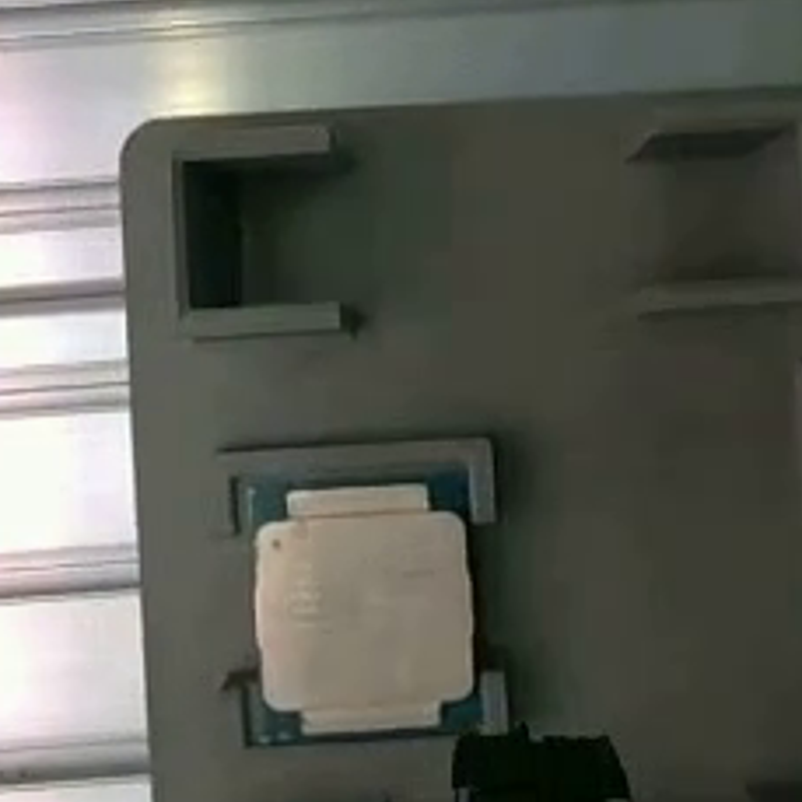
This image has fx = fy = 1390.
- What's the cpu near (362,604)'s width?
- 4.4 cm
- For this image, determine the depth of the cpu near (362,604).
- 27.8 cm
